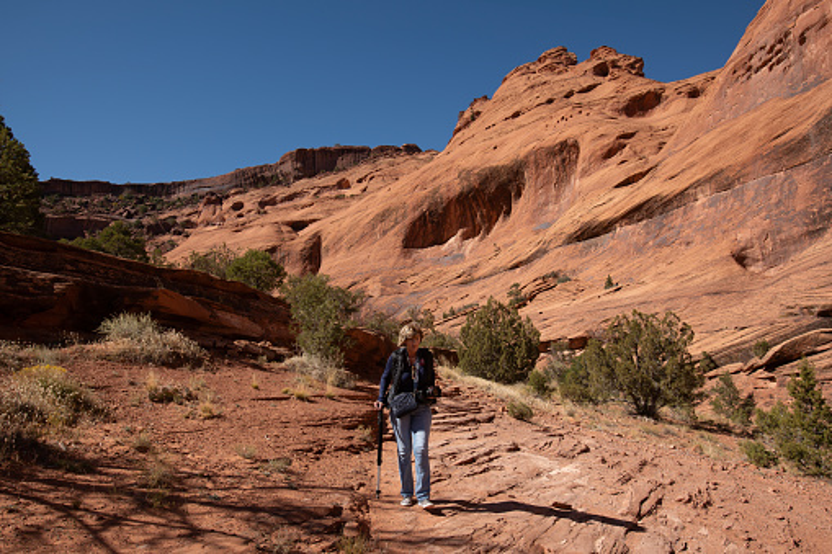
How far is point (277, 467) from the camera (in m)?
5.05
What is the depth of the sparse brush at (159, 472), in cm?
409.8
